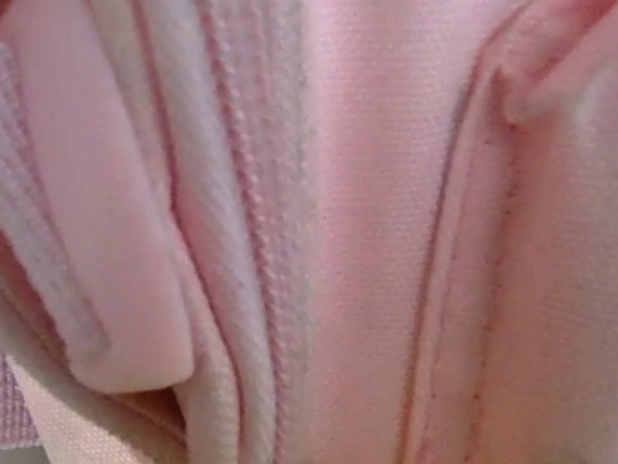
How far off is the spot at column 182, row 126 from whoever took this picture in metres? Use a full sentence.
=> The distance from the camera to the spot at column 182, row 126 is 0.059 metres.
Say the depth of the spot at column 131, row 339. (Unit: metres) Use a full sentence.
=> The distance from the camera to the spot at column 131, row 339 is 0.060 metres.
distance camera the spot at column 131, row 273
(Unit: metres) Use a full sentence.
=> As far as I can tell, the spot at column 131, row 273 is 0.059 metres from the camera.
